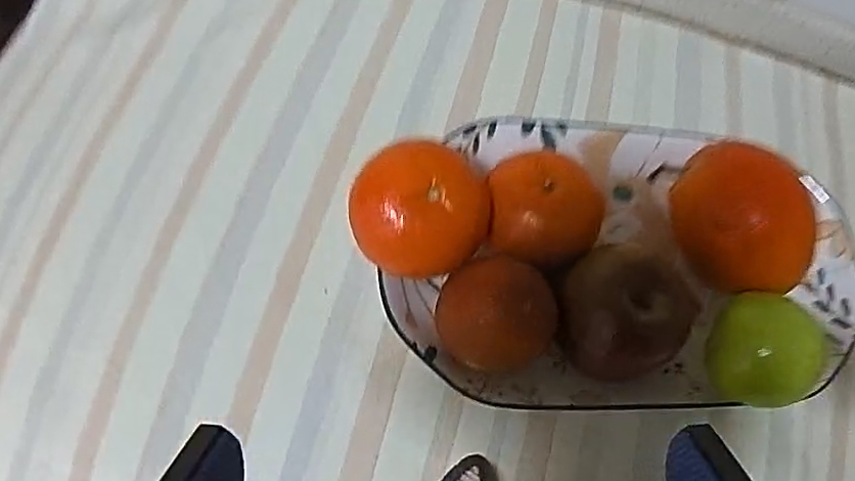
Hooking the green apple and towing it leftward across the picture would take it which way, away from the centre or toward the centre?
Toward the centre
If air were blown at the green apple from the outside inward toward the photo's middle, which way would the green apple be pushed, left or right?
Left
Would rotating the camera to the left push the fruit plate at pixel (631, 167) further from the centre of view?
Yes
